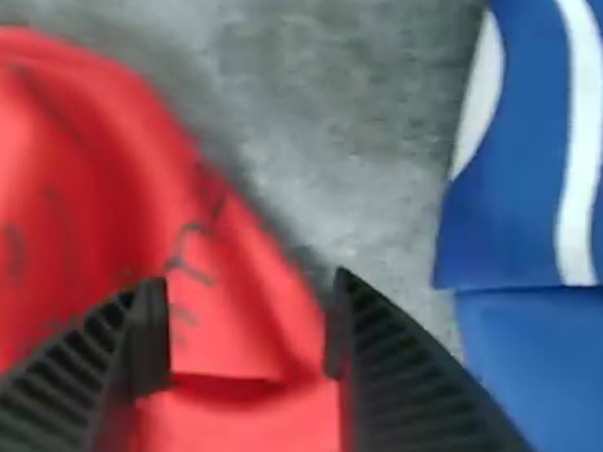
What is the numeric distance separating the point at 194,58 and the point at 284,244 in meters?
0.05

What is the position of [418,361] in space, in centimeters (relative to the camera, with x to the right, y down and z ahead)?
(1.6, 1.9, 11.0)

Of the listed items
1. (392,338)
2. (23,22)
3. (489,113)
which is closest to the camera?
(392,338)

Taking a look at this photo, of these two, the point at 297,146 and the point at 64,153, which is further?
the point at 297,146

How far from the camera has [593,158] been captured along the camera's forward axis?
13.1cm

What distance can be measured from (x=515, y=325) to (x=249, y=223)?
57 millimetres

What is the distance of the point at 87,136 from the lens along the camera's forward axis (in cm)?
14.3

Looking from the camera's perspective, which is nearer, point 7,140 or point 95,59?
point 7,140

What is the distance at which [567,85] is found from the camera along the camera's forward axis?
133mm

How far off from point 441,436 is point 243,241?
0.248ft

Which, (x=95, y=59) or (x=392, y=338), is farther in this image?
(x=95, y=59)

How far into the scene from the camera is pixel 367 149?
165 mm

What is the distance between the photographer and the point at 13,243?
118mm

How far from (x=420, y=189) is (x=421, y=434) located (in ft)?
0.26

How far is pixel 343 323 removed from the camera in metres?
0.12

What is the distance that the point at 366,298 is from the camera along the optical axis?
12.7 cm

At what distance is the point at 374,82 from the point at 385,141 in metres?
0.01

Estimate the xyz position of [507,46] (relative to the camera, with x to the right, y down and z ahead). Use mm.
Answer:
(37, -33, 139)

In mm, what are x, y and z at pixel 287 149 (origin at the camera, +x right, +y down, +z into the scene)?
(-3, -17, 166)

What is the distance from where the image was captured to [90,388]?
102mm

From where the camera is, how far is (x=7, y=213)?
119 mm

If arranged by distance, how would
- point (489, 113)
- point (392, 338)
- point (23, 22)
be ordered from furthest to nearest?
1. point (23, 22)
2. point (489, 113)
3. point (392, 338)

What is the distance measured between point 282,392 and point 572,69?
0.08m
